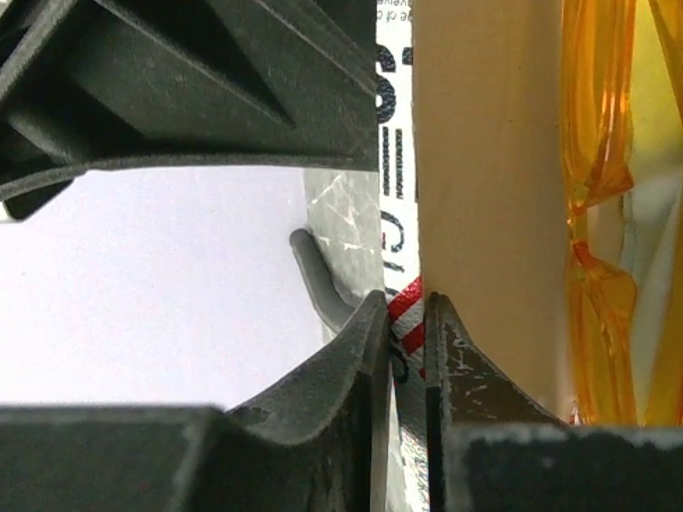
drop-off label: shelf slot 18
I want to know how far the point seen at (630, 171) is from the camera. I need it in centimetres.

I'd estimate 14.2 centimetres.

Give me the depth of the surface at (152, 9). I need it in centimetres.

13.1 centimetres from the camera.

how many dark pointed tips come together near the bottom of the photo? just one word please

two

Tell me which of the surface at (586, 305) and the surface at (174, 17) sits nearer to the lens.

Looks like the surface at (174, 17).

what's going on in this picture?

a close-up from a dark gripper shows a plain tan surface next to a white strip with black and red print, with shiny see-through orange material on the right and a pale surface on the left.

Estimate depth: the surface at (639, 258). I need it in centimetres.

Estimated at 14.4 centimetres.

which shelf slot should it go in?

it should go in shelf slot 18.

